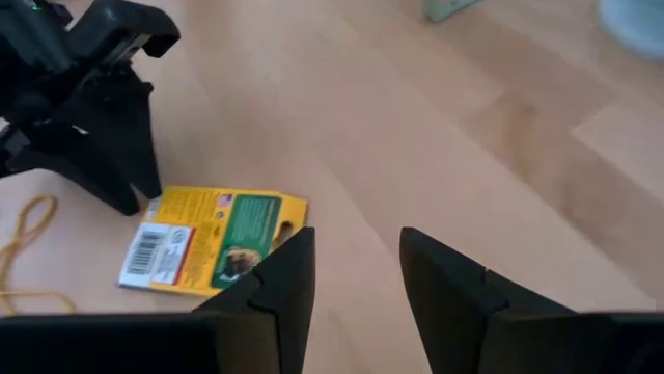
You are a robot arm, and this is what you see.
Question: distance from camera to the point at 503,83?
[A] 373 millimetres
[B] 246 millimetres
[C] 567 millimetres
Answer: B

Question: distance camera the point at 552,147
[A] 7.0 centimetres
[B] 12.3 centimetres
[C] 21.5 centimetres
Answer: C

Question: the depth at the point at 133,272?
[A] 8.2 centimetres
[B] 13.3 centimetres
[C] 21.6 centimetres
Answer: C

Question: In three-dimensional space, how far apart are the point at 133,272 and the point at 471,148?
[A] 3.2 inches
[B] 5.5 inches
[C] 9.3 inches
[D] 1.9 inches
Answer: C

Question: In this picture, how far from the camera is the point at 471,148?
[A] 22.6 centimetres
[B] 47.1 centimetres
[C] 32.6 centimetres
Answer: A

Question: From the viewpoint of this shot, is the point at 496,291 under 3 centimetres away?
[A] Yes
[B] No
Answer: B

